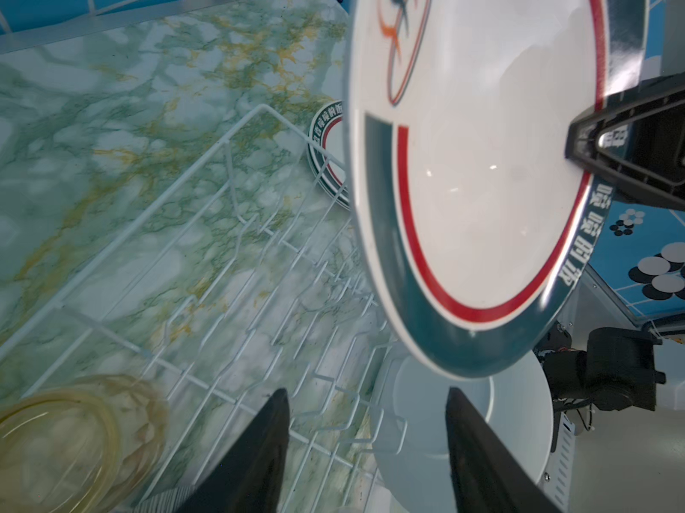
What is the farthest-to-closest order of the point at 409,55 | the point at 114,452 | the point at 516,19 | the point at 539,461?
the point at 539,461, the point at 114,452, the point at 516,19, the point at 409,55

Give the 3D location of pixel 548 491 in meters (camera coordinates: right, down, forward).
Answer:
(0.282, 0.300, 0.390)

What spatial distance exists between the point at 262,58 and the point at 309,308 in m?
0.354

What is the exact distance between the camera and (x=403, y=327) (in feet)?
0.247

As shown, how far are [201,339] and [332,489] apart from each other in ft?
0.621

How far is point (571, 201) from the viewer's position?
0.140 m

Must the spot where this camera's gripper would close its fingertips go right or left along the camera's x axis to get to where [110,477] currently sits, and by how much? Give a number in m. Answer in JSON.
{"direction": "left", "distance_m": 0.122}

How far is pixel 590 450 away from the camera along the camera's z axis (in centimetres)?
44.4

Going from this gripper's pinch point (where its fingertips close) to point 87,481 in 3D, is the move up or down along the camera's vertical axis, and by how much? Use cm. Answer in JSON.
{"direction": "down", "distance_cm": 5.6}

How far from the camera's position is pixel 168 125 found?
0.343 meters

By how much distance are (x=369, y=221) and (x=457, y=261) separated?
2.17 inches

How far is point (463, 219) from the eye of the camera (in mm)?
103

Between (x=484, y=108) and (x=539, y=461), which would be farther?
(x=539, y=461)

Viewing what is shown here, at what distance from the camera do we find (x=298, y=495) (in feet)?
0.945

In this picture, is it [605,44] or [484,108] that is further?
[605,44]

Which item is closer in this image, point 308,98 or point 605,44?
point 605,44

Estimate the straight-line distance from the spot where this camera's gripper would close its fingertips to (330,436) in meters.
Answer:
0.253

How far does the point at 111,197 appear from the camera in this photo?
0.300m

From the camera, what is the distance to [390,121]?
6.4cm

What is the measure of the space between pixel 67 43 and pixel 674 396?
76.2 centimetres

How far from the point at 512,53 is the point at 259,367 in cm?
30.8

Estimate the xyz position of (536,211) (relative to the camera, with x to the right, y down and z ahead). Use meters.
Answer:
(0.094, -0.020, 0.130)

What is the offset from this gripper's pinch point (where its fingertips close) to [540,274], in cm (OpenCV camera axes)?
(9.0, -3.7, 3.9)

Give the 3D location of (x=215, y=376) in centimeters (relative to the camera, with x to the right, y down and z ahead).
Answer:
(-11.7, 10.4, 29.0)

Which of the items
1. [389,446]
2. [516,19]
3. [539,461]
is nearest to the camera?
[516,19]

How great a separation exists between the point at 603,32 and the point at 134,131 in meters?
0.406

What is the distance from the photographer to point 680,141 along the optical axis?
129 mm
